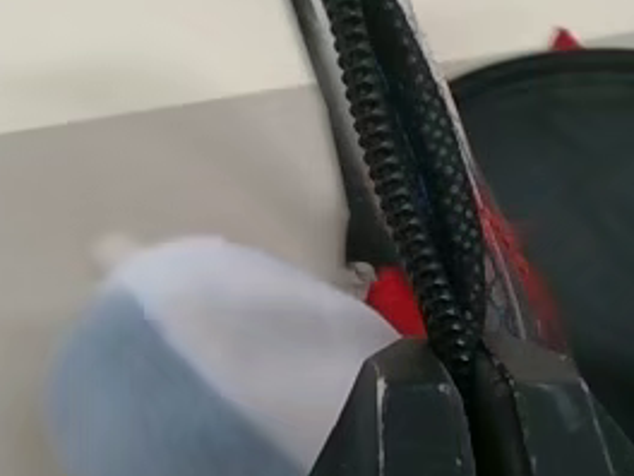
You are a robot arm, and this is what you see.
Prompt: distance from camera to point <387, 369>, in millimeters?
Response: about 80 millimeters

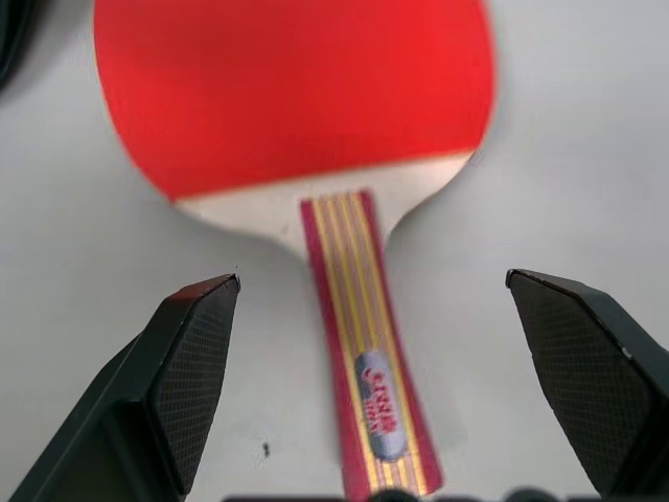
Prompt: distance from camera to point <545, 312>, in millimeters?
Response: about 88 millimeters

